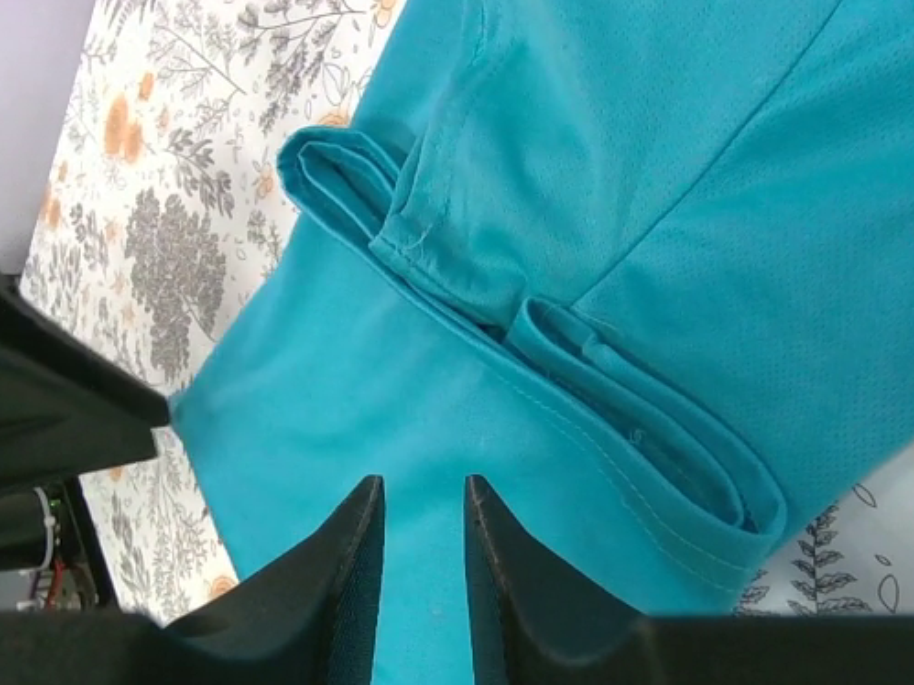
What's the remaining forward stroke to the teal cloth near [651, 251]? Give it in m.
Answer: That'd be 0.078 m.
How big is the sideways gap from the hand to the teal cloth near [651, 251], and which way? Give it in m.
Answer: 0.063 m right to line up with the teal cloth near [651, 251].
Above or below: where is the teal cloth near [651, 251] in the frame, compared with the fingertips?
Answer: In the frame, the teal cloth near [651, 251] is above the fingertips.
